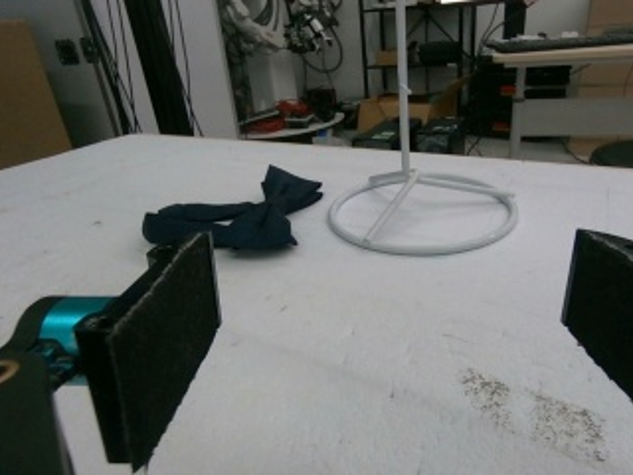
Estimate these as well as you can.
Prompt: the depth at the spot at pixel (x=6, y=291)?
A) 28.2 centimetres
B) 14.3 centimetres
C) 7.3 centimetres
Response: A) 28.2 centimetres

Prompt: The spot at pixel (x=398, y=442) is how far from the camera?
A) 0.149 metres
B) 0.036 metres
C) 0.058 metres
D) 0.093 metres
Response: A) 0.149 metres

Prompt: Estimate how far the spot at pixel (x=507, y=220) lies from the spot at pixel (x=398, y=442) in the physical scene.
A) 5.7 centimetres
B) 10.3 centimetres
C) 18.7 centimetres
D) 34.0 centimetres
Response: C) 18.7 centimetres

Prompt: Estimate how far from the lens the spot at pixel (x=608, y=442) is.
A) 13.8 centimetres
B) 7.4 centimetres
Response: A) 13.8 centimetres

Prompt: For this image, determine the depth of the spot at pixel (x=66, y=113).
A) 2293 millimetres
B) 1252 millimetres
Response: A) 2293 millimetres

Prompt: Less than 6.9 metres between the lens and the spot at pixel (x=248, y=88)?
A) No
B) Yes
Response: B) Yes

